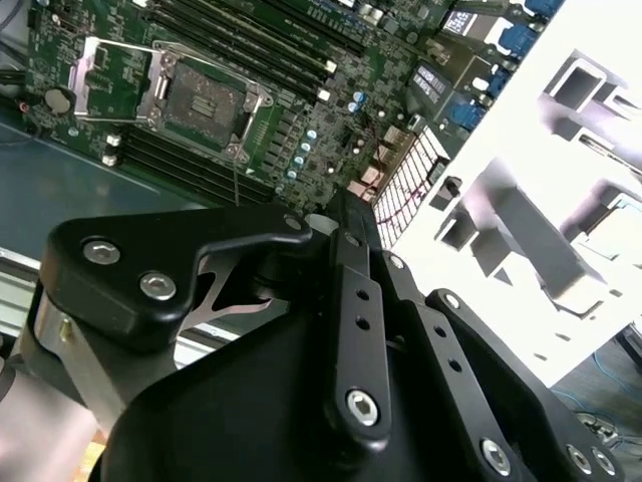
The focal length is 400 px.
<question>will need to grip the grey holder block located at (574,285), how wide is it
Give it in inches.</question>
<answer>Around 1.2 in across.</answer>
